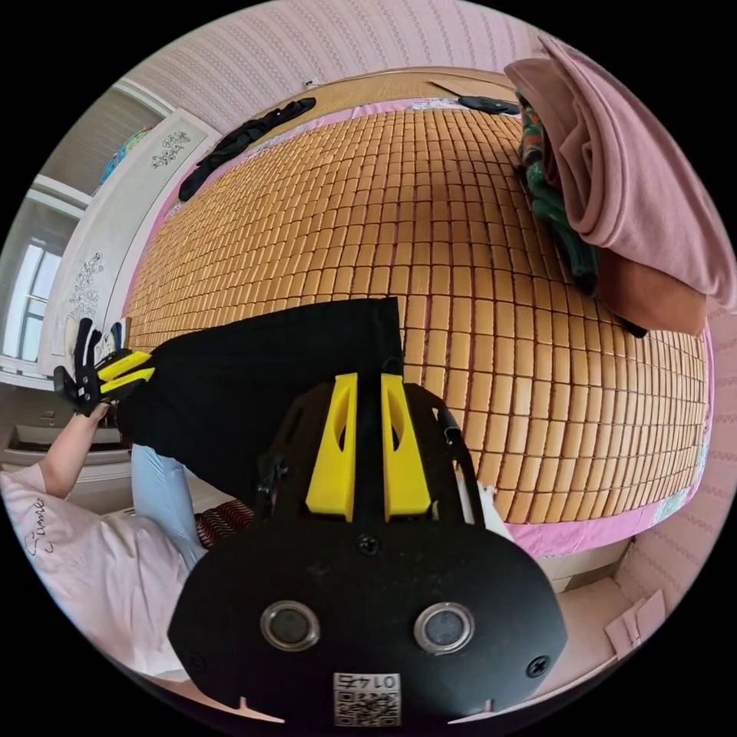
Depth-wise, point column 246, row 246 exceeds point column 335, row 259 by seven centimetres.
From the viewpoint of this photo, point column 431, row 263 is twenty-one centimetres away.
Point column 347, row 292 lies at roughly twenty-four centimetres from the camera.
